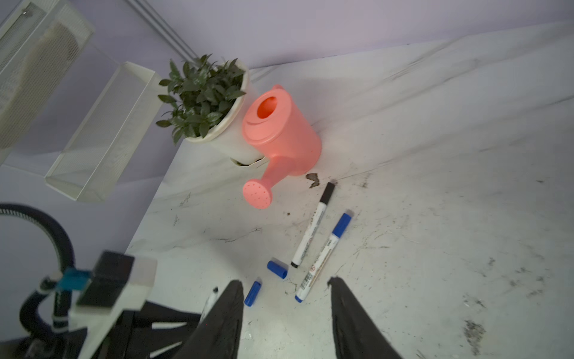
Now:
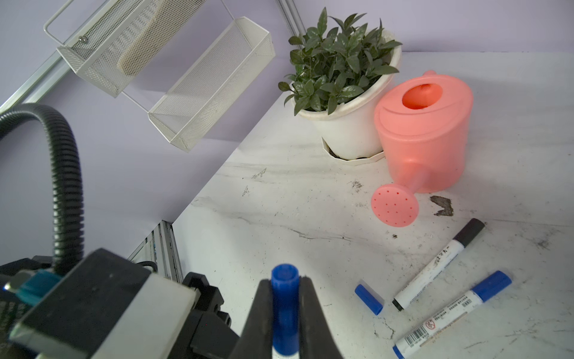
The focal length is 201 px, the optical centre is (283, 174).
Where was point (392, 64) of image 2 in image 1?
[242, 88]
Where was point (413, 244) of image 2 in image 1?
[300, 215]
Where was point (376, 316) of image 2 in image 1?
[284, 279]
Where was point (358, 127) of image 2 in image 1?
[239, 139]
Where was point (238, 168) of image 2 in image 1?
[166, 200]
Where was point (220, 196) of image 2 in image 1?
[153, 233]
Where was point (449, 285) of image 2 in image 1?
[322, 235]
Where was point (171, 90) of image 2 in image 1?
[67, 147]
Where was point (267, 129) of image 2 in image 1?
[186, 156]
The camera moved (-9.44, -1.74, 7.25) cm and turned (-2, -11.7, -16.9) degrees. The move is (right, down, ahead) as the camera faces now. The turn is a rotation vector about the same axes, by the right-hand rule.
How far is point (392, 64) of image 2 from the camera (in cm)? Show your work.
In image 1: (242, 88)
Lens distortion: small, but non-square pixels can throw off triangulation
Depth ≈ 25.1 cm
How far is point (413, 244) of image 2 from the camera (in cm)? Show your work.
In image 1: (300, 215)
Lens distortion: small
Without the rotation = (300, 215) rotated by (2, 11.7, 16.9) degrees = (330, 218)
Parallax in x = 330 - 413 = -83 px
Pixels from centre = 330 - 283 = 47 px
Depth = (focal length * move right - pixels from centre * move ahead) / parallax = (201 * (-9.44) - 47 * 7.25) / (-83) = (-1897.44 - 340.75) / (-83) = -2238.19 / (-83) = 27.0 cm
